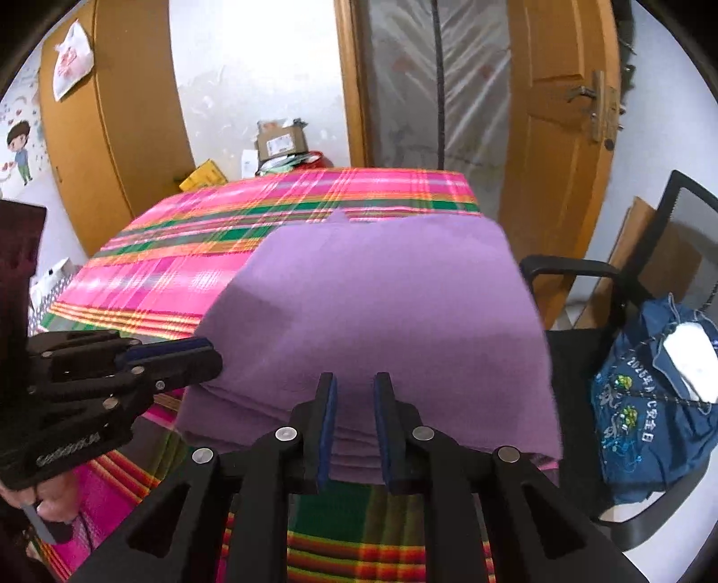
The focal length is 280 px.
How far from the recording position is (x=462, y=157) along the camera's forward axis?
134.2 cm

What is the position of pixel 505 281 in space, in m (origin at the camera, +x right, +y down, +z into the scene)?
(0.097, -0.017, 0.163)

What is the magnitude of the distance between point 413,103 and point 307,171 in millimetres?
1123

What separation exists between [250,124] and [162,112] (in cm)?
54.8

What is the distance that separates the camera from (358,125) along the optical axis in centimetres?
108.9

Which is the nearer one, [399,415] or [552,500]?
[552,500]

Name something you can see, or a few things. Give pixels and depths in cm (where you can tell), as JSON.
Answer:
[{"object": "blue bag", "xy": [646, 403]}, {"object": "black mesh chair", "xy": [673, 250]}, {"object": "purple garment", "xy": [382, 323], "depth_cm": 14.9}]

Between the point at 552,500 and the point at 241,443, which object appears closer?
the point at 552,500

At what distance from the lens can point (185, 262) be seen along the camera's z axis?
30.2 cm

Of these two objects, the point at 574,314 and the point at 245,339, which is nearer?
the point at 245,339

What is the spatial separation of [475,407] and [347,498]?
7.9 cm

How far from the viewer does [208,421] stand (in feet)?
0.434

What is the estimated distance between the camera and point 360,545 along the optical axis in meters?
0.098

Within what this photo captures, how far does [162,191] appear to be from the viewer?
1105 millimetres

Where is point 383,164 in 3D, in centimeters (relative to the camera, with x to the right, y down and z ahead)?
(14.7, -83.9, 145.8)

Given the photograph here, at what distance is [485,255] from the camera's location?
0.589ft

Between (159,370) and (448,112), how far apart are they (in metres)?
1.636

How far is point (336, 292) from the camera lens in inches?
6.75
